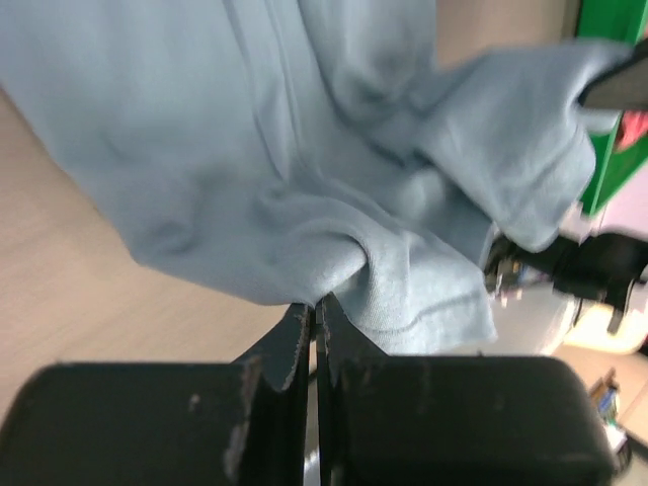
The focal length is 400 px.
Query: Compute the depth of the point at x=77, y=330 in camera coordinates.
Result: roughly 216 millimeters
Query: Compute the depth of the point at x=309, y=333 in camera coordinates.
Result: roughly 103 millimeters
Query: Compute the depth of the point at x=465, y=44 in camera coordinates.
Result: roughly 312 millimeters
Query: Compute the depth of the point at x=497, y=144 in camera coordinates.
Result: roughly 205 millimeters
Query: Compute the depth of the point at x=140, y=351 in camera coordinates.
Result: roughly 247 millimeters
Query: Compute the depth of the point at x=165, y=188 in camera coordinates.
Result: roughly 203 millimeters
